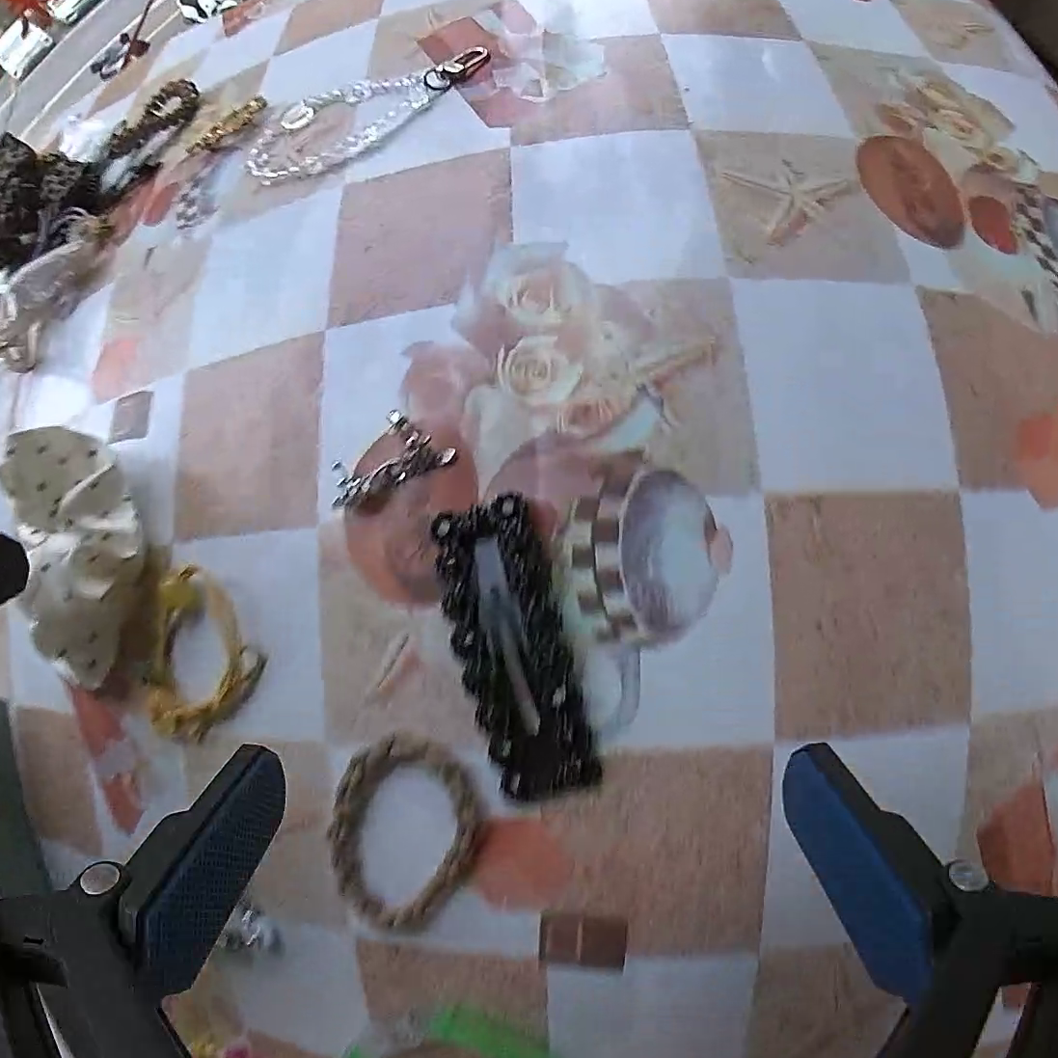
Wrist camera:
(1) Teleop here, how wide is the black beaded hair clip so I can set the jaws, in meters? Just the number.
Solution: 0.027
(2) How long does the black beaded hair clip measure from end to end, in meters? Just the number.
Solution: 0.080
